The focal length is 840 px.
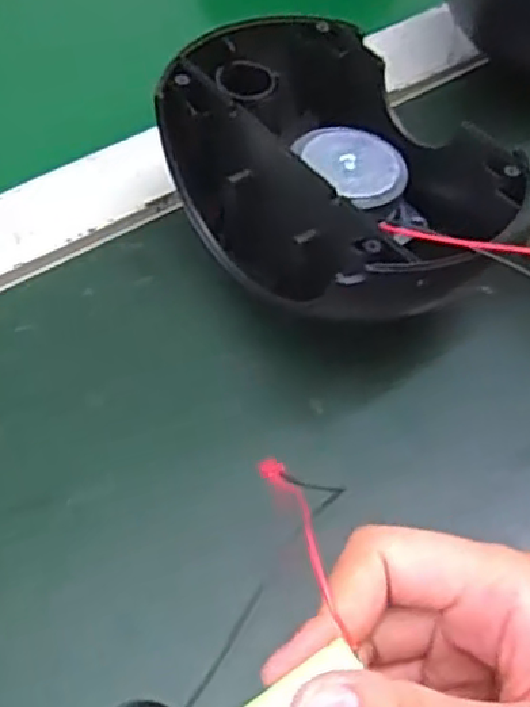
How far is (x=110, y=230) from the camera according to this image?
35.3cm

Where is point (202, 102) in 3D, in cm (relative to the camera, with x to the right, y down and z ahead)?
(-2.2, -8.9, 30.2)

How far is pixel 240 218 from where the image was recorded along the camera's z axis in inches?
12.46

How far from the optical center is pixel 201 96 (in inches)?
11.88

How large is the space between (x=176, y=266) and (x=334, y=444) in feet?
0.329

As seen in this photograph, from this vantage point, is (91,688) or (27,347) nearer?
(91,688)

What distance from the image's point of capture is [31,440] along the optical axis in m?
0.309

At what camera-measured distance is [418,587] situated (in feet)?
0.654

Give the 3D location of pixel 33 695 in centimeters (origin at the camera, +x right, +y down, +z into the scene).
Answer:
(-7.1, 10.6, 26.0)

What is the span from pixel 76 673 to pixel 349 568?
0.112 metres

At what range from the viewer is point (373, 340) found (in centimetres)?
33.3

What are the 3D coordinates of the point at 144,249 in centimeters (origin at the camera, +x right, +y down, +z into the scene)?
(-5.0, -4.3, 35.2)

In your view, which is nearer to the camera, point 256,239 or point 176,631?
point 176,631

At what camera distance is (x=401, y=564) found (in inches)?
7.89

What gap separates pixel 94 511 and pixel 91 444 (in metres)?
0.026

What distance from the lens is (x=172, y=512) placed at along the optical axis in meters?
0.295

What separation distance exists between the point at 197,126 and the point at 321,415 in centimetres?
11.5

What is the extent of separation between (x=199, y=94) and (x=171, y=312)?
0.084 meters

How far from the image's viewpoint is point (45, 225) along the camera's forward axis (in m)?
0.350

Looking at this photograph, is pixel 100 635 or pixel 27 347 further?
pixel 27 347
